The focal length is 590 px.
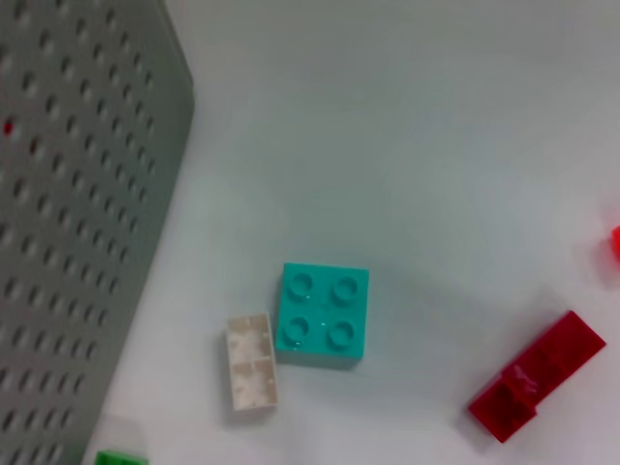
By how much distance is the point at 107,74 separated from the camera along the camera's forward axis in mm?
154

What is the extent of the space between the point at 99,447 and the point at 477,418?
0.13 meters

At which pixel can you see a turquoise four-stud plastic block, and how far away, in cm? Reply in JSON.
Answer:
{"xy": [322, 312], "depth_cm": 20.8}

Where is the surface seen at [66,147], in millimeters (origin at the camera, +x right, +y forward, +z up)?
(-57, 143, 21)

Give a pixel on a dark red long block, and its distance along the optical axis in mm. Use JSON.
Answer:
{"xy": [535, 376], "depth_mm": 197}

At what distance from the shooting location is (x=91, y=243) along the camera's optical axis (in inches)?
6.52

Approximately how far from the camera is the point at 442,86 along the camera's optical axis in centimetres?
23.7

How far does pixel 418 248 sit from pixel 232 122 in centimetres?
8.9

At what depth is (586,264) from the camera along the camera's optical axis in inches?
8.49

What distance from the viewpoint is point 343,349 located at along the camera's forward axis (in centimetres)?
20.5

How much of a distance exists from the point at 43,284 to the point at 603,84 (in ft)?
0.70

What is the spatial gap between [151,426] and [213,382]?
2.6cm

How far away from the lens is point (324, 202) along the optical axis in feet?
0.74

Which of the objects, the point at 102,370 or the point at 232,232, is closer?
the point at 102,370

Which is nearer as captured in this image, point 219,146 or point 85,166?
point 85,166

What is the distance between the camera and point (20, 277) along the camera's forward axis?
0.448 feet

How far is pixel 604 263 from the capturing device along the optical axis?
0.707 feet

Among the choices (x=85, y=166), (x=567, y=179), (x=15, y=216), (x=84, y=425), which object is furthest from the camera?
(x=567, y=179)

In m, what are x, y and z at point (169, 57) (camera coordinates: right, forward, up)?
(-0.044, 0.194, 0.058)

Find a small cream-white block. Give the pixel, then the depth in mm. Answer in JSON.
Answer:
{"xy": [253, 363], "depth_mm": 203}

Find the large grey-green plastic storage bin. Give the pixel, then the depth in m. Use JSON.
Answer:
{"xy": [68, 223], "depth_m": 0.151}
